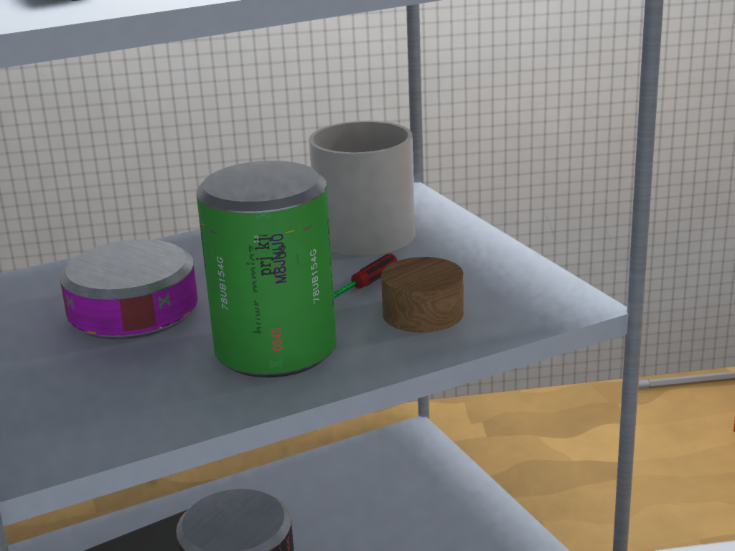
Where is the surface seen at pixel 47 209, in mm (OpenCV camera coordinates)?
(-344, -71, 1234)

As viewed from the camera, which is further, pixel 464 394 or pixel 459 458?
pixel 464 394

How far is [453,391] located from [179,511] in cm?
53.5

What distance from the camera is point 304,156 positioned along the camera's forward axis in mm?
1247

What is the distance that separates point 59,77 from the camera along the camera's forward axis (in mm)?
1177

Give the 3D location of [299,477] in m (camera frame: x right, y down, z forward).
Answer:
(-0.057, 0.170, 0.968)

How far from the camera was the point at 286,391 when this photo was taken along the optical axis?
2.144 ft

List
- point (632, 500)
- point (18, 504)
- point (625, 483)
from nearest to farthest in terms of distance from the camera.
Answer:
point (18, 504), point (625, 483), point (632, 500)

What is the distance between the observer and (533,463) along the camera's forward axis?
3.265 feet

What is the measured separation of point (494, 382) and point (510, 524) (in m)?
0.51

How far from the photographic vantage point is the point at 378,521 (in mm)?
908

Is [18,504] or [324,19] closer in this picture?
[18,504]

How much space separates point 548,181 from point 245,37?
37.7 centimetres

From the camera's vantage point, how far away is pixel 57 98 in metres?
1.19

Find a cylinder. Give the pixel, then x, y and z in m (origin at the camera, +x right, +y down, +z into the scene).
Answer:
(422, 294), at (0.033, 0.012, 0.699)

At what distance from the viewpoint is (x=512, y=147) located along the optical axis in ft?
4.18

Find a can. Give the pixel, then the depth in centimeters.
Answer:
(268,267), 63.4 centimeters

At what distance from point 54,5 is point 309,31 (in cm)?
67.0

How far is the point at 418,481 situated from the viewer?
3.135 ft
